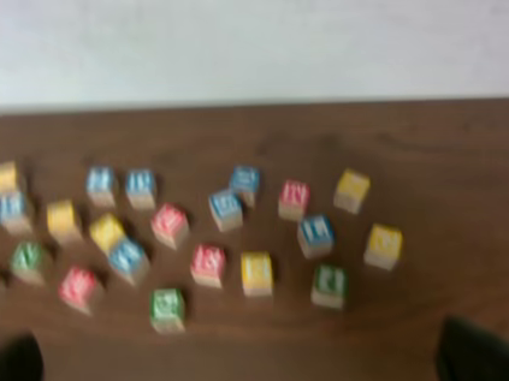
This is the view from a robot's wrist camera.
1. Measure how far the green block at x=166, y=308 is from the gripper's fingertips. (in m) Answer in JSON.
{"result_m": 0.307}
